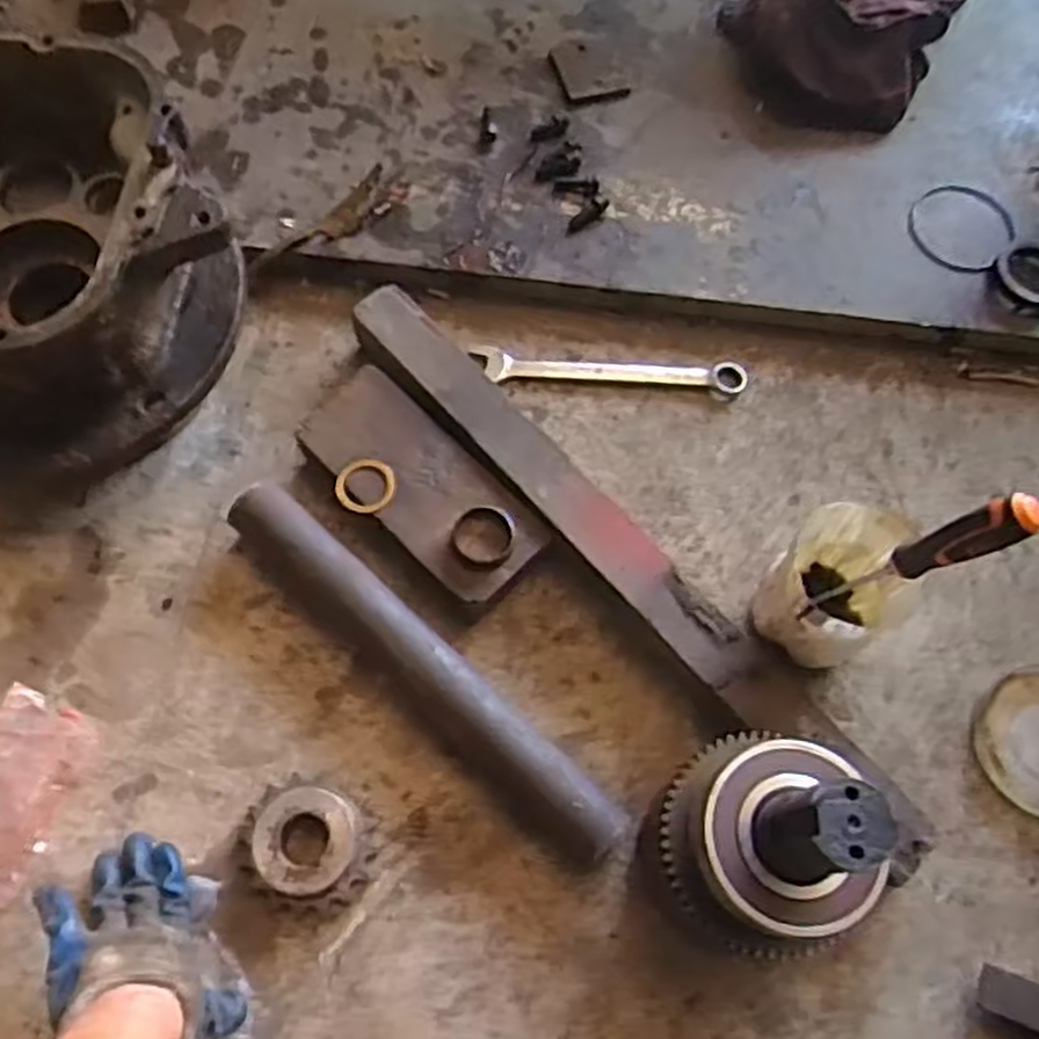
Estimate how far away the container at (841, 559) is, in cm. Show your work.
Edge pixels: (898, 514), (792, 660)
Actual span ≈ 13.9 cm
Apparent span = √((898 - 792)² + (660 - 514)²) = 180 px
Focal length ≈ 890 px
Distance from the camera = focal length · actual span / apparent span = 890 · 13.9 / 180 = 68.7 cm
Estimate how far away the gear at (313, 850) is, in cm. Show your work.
Edge pixels: (235, 849), (374, 849)
Actual span ≈ 10.0 cm
Apparent span = 374 - 235 = 139 px
Distance from the camera = focal length · actual span / apparent span = 890 · 10.0 / 139 = 64.0 cm
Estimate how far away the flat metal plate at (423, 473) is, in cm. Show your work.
Edge pixels: (322, 402), (513, 583)
Actual span ≈ 22.0 cm
Apparent span = √((513 - 322)² + (583 - 402)²) = 263 px
Distance from the camera = focal length · actual span / apparent span = 890 · 22.0 / 263 = 74.4 cm
